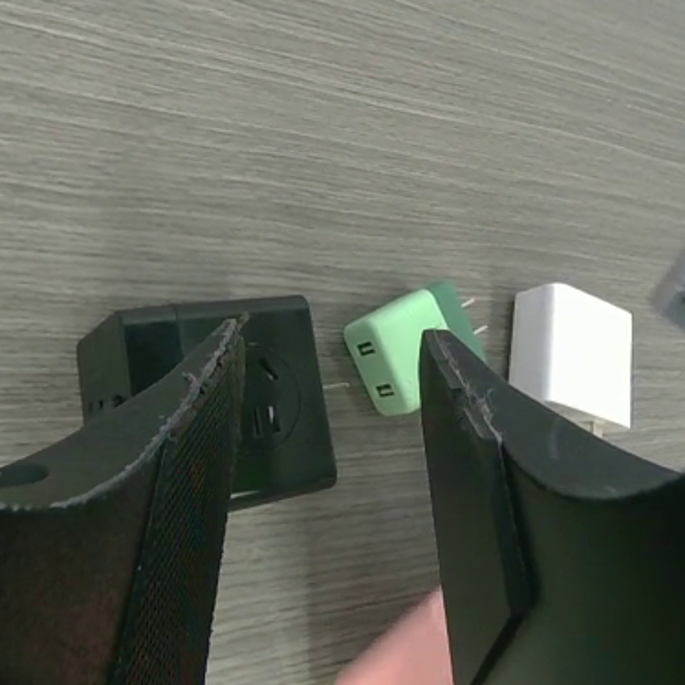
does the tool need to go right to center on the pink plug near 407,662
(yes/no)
yes

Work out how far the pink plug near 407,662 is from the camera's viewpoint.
approximately 25.9 cm

